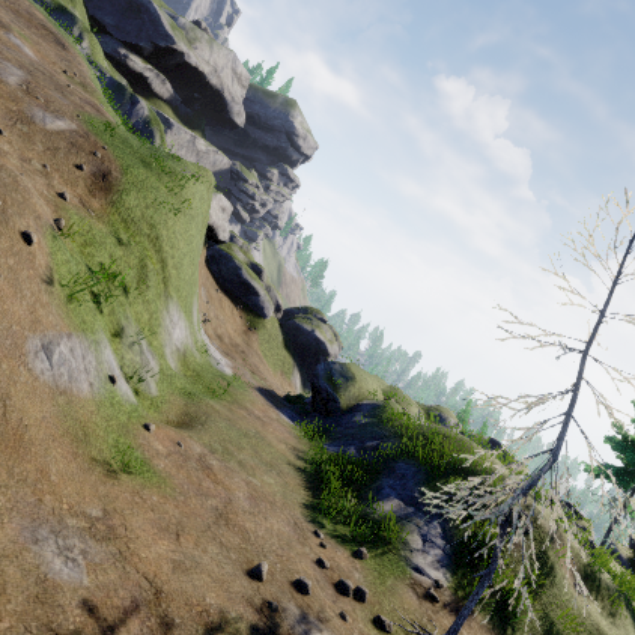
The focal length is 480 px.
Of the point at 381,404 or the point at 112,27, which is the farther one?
the point at 112,27

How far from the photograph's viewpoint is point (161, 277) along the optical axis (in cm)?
1694

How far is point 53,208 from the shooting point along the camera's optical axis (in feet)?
41.0

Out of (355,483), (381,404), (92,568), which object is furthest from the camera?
(381,404)

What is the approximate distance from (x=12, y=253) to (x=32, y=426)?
309 cm

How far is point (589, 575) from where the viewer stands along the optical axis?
45.4ft

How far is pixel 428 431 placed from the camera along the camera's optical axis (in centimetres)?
1815

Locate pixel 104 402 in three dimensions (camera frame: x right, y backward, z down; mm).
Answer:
(-3921, -9899, 1505)

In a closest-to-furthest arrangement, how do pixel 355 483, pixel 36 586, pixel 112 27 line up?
pixel 36 586
pixel 355 483
pixel 112 27

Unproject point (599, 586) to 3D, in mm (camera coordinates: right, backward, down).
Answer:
(8044, -13813, 7515)

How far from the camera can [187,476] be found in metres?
10.0

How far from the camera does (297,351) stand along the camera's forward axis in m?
40.5

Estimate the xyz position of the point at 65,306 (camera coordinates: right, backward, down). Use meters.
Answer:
(-4.75, -9.92, -0.30)

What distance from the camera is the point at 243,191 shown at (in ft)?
252

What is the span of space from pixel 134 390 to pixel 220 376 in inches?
296

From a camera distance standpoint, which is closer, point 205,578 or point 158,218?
point 205,578

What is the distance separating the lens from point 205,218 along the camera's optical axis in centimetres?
2496

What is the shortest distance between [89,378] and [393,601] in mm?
7075

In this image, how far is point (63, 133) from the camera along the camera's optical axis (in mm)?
15679

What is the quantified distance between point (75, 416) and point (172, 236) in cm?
1015

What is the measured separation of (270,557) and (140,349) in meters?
7.06

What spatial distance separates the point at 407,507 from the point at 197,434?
5.73 meters

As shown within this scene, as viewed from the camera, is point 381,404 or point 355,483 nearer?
point 355,483
